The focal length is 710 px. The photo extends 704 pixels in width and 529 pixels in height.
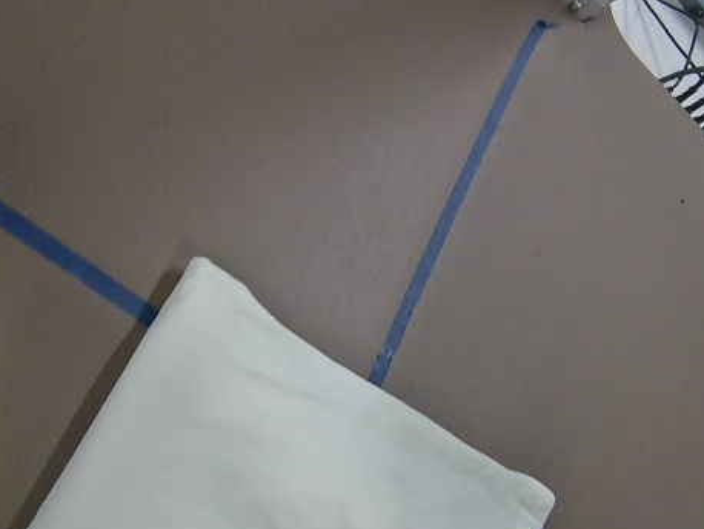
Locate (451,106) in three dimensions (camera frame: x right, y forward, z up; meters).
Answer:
(0.064, 0.481, 0.103)

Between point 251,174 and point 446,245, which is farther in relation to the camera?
point 446,245

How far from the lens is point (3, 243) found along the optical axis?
314 millimetres

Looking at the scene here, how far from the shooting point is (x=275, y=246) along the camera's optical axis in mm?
388

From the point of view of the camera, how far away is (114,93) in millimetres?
358

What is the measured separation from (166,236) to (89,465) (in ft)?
0.383

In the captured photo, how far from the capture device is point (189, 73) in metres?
0.383

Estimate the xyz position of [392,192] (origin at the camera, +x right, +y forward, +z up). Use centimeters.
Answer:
(2.4, 43.9, 4.3)

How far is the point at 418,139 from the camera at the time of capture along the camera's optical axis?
0.459 metres

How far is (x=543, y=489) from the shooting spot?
17.52 inches

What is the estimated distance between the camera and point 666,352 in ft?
1.799

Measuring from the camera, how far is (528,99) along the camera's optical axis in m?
0.521

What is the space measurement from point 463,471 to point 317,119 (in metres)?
0.223

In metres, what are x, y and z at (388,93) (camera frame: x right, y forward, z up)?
(0.022, 0.454, 0.106)

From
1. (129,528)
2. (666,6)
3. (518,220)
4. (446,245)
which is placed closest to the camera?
(129,528)

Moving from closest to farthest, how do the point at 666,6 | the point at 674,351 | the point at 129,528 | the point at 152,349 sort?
the point at 129,528, the point at 152,349, the point at 674,351, the point at 666,6

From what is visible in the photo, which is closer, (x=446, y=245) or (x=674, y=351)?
(x=446, y=245)

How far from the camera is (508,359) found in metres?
0.460

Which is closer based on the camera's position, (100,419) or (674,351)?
(100,419)

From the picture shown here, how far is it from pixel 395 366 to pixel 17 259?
0.210 metres

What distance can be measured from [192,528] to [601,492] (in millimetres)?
287

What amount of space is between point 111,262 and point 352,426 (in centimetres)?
15.5

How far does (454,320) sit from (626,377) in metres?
0.159
